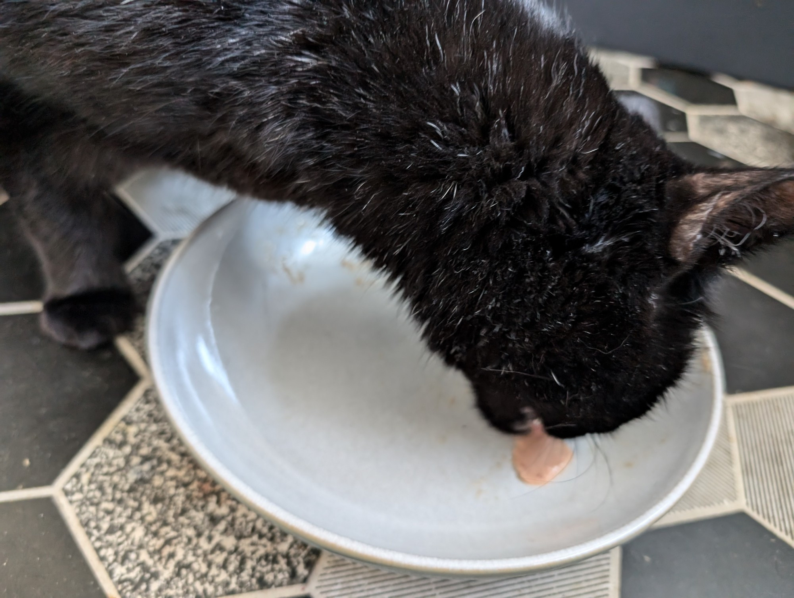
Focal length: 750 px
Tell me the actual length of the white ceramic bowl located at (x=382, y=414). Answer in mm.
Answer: 200 mm
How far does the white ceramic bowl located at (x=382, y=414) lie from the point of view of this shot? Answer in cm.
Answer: 29.2 cm
